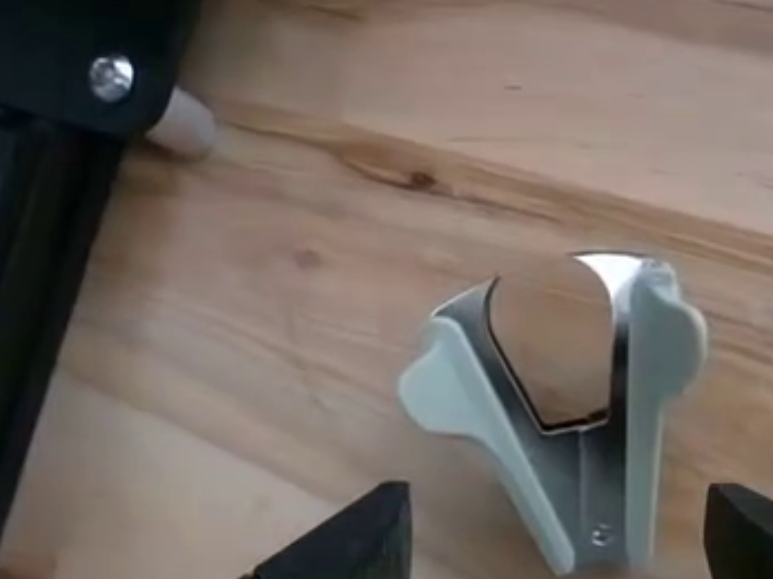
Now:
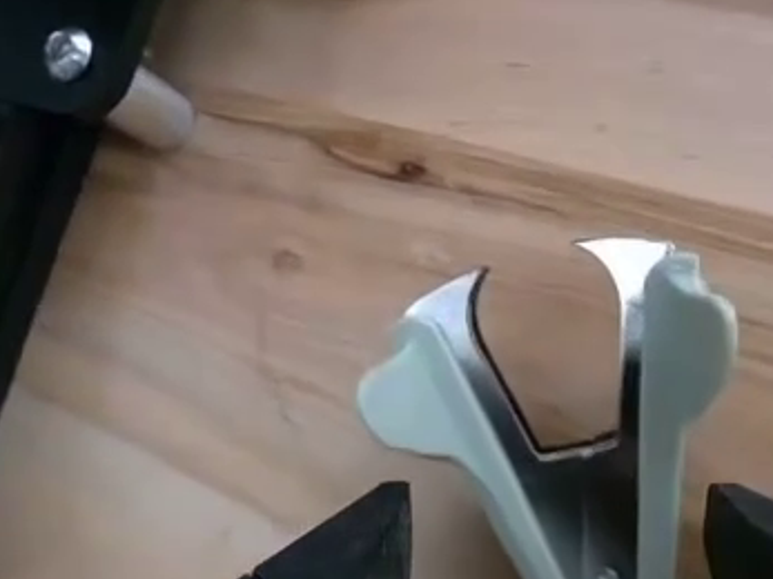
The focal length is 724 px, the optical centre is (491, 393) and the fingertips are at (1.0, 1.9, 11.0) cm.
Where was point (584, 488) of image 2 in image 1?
[582, 459]
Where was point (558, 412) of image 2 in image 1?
[555, 394]
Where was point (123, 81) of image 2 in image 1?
[161, 103]
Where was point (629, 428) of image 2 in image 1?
[618, 410]
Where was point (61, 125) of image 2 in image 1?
[97, 138]
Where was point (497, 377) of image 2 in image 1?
[508, 367]
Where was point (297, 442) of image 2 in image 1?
[327, 422]
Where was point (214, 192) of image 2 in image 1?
[240, 197]
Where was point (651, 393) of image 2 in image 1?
[637, 382]
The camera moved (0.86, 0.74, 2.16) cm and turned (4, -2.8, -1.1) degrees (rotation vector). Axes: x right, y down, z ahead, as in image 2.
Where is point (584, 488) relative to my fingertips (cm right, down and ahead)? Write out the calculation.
Match in image 1: (582, 459)
Lens distortion: small
Corrected for the turn = (582, 459) rotated by (-4, 2.8, 1.1) degrees = (617, 513)
Parallax in x = 617 - 584 = 33 px
Pixels from centre = 617 - 491 = 126 px
Depth = (focal length * move right - pixels from centre * move ahead) / parallax = (724 * 0.86 - 126 * 2.16) / 33 = (622.64 - 272.16) / 33 = 350.48 / 33 = 10.6 cm
Right of the camera = (x - centre x) * depth / focal length = (584 - 491) * 10.6 / 724 = 1.4 cm
Down from the camera = (y - centre y) * depth / focal length = (488 - 393) * 10.6 / 724 = 1.4 cm
From the fingertips = (right, down, depth) - fingertips = (1.4, 1.4, 10.6) - (1.0, 1.9, 11.0) = (0.4, -0.5, -0.4) cm
If I closed now, would that point be between the fingertips? yes
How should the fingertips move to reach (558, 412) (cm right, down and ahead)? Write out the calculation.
Match in image 1: (555, 394)
Lens distortion: small
Corrected for the turn = (555, 394) rotated by (-4, 2.8, 1.1) degrees = (591, 446)
Parallax in y = 446 - 412 = 34 px
Pixels from centre = 446 - 393 = 53 px
Depth = (focal length * move down - pixels from centre * move ahead) / parallax = (724 * 0.74 - 53 * 2.16) / 34 = (535.76 - 114.48) / 34 = 421.28 / 34 = 12.4 cm
Right of the camera = (x - centre x) * depth / focal length = (558 - 491) * 12.4 / 724 = 1.1 cm
Down from the camera = (y - centre y) * depth / focal length = (412 - 393) * 12.4 / 724 = 0.3 cm
From the fingertips = (right, down, depth) - fingertips = (1.1, 0.3, 12.4) - (1.0, 1.9, 11.0) = (0.1, -1.6, 1.4) cm
If I closed now, would that point be between the fingertips? no
